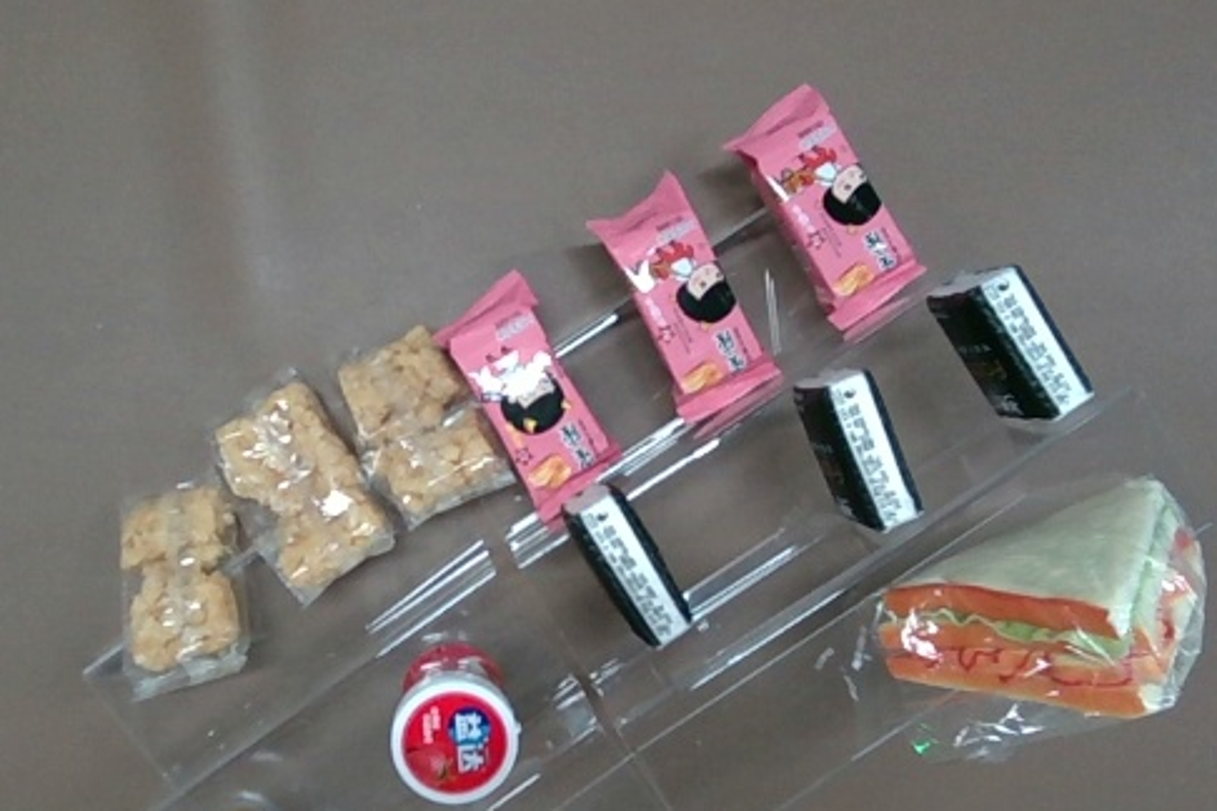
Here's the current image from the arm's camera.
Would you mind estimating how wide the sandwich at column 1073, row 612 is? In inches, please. 4.9 in
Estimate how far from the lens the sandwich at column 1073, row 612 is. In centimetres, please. 35.1 cm
